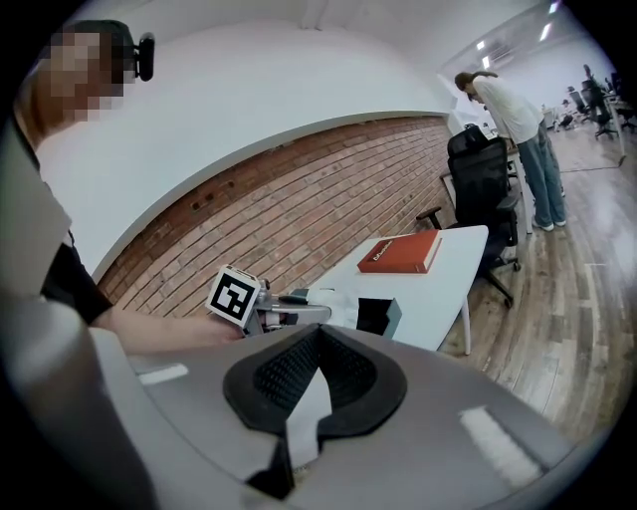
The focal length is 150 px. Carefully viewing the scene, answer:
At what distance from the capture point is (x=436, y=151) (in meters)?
1.236

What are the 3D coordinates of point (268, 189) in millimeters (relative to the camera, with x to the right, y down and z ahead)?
(-260, -300, 675)

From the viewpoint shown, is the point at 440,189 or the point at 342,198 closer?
the point at 342,198

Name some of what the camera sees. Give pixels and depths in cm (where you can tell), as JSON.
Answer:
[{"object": "black chair", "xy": [482, 189]}, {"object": "person", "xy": [538, 164]}, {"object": "box", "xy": [377, 314], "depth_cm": 30.3}]

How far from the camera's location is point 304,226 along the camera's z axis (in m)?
0.735

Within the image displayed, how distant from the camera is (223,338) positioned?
17.5cm

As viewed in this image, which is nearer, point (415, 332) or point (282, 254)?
point (415, 332)

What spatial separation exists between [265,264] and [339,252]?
387 millimetres

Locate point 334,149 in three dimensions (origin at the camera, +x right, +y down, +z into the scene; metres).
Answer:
(0.078, -0.612, 0.801)

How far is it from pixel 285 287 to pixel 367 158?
0.942 meters

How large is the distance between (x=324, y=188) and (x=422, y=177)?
966mm

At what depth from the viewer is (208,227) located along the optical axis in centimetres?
58.1

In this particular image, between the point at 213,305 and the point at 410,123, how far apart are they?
195.6 cm

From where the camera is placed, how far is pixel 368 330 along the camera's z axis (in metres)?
0.310

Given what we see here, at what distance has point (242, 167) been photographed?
2.061ft

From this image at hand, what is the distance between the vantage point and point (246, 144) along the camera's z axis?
1.673 ft

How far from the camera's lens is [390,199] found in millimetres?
939

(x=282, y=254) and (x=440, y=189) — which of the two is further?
(x=440, y=189)
